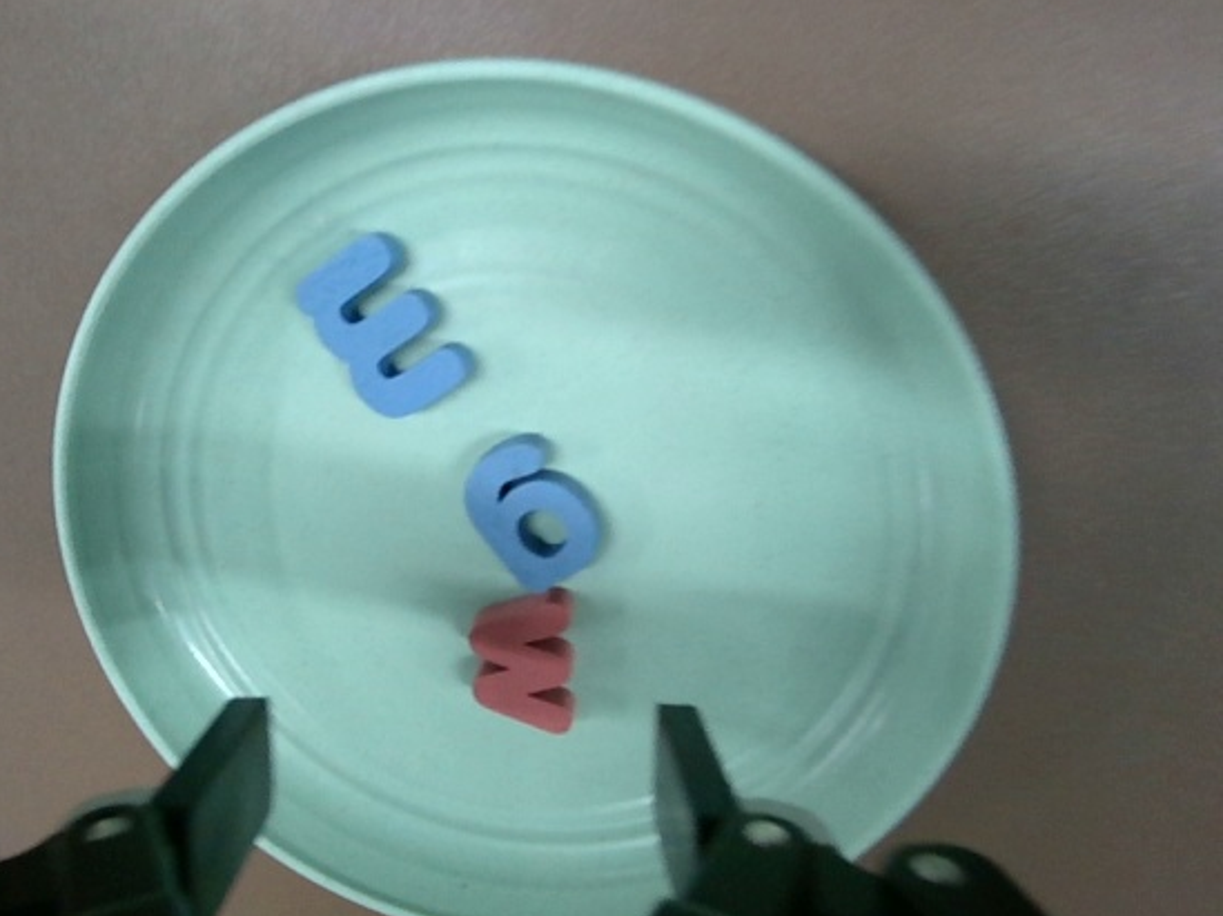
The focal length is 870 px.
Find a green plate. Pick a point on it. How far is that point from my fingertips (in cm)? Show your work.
Where the fingertips would meet: pixel (462, 764), depth ≈ 16.4 cm
Green plate: pixel (800, 295), depth ≈ 17.0 cm
Forward = object depth − fingertip depth = 17.0 − 16.4 = 0.6 cm
Right of the fingertips ≈ 6.6 cm
Down from the fingertips ≈ -9.0 cm
Distance = √(forward² + right² + down²) = √(0.6² + 6.6² + (-9.0)²) = 11.2 cm
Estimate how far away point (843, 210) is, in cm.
14.9
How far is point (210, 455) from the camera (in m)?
0.20
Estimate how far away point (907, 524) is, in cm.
17.7
